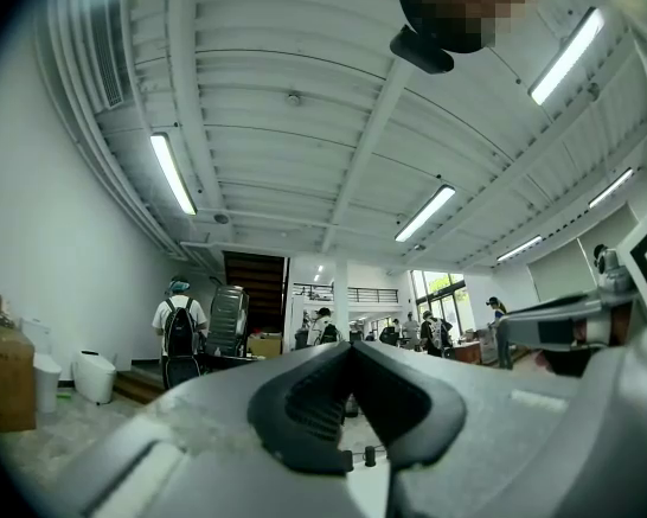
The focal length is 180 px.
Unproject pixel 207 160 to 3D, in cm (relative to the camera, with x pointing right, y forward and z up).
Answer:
(-129.4, 166.0, 105.1)

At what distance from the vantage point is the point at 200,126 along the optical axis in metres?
1.31

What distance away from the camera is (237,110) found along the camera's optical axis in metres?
1.26

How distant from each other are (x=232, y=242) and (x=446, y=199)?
3295mm

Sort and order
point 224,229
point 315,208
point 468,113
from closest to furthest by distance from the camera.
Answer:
point 468,113 → point 315,208 → point 224,229

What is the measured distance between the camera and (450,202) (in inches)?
83.07

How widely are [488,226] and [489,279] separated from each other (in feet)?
8.62

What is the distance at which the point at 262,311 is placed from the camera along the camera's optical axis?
3.98 metres

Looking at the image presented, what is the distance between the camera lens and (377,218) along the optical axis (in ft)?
8.54

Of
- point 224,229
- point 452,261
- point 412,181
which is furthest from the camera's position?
point 452,261

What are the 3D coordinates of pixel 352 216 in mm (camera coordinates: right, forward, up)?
(428, 2589, 640)

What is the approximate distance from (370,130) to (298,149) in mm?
757

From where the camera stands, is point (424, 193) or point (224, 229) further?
point (224, 229)

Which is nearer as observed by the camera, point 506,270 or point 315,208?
point 315,208

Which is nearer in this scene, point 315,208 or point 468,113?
point 468,113

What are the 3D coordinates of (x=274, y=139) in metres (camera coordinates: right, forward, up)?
(-0.511, 1.541, 1.165)

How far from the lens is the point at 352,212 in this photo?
2.51 meters

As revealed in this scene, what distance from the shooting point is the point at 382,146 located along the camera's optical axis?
5.015ft

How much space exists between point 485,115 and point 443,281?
15.261 ft

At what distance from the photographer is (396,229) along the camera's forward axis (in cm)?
282.7

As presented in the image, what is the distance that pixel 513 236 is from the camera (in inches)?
97.67

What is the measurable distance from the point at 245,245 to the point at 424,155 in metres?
2.95

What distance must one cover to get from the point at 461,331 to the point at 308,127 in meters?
6.18
